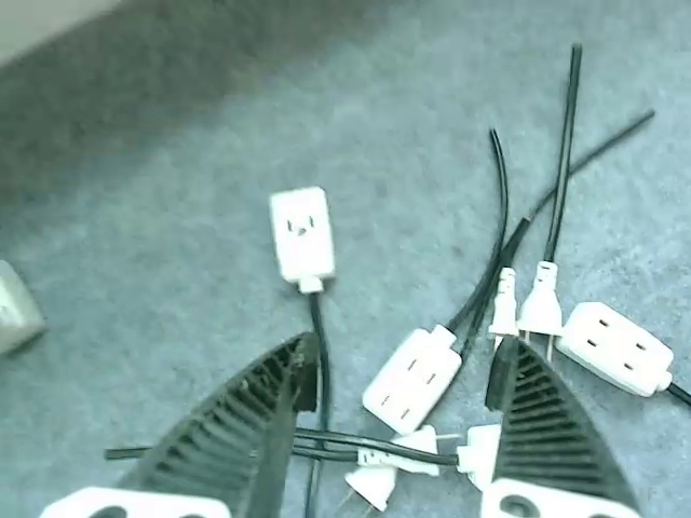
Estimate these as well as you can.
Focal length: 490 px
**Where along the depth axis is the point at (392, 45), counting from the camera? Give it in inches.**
12.3 in

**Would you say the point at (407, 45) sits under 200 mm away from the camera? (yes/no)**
No

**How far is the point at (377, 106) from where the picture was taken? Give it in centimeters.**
30.3 cm

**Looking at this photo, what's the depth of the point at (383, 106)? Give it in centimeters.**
30.2 cm

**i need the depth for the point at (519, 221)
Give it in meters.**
0.282 m

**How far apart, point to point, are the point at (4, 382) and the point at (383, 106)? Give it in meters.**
0.275 m

